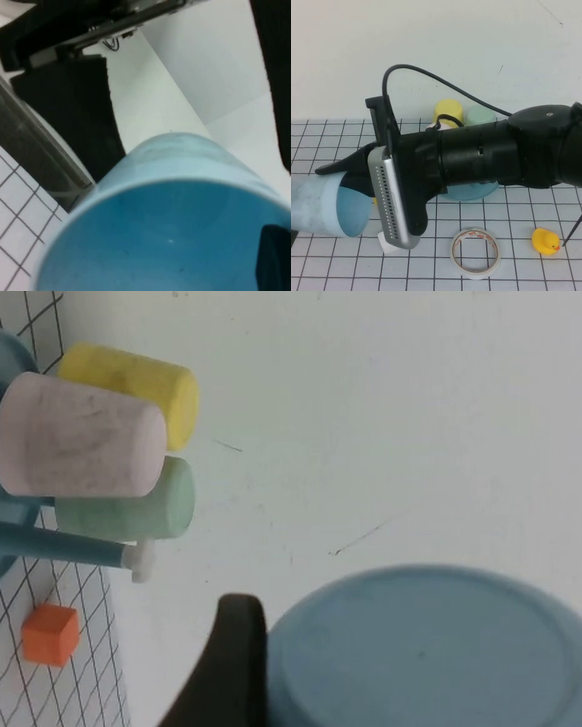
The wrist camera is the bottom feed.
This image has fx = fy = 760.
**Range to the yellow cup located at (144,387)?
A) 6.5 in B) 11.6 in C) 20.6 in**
C

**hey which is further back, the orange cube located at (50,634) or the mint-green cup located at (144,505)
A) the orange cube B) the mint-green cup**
A

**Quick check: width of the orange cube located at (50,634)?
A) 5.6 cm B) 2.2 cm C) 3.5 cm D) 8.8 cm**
A

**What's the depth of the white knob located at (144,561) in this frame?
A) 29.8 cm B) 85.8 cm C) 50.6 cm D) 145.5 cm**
C

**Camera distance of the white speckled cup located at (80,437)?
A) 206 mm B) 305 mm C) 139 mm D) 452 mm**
D

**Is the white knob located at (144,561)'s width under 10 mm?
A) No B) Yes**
A

